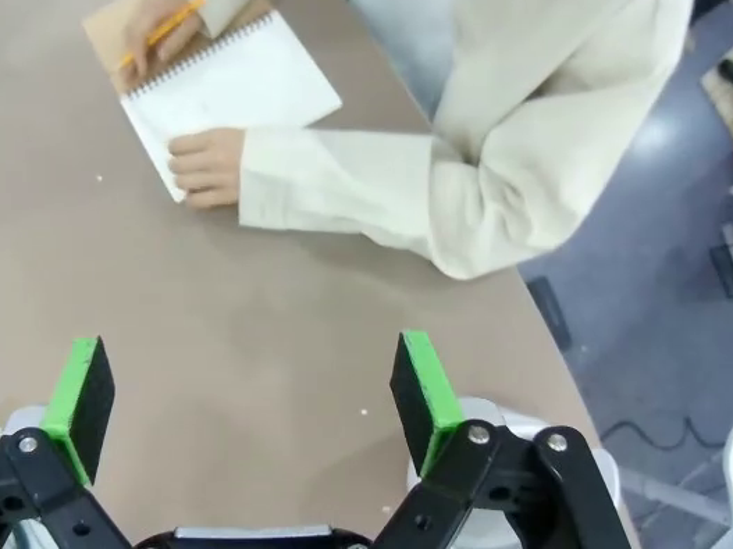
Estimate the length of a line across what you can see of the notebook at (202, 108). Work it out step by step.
True span ≈ 21.1 cm
Endpoints: (142, 144), (305, 48)
Span in pixels = √((305 - 142)² + (144 - 48)²) = 189 px
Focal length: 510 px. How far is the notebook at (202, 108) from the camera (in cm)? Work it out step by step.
Distance = focal length × true span / span in pixels = 510 × 21.1 / 189 = 56.9 cm
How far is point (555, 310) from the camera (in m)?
1.335
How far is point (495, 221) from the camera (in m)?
0.433
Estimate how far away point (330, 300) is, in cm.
50.1
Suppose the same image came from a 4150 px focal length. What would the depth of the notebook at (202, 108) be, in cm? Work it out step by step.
Distance = focal length × true span / span in pixels = 4150 × 21.1 / 189 = 463.3 cm
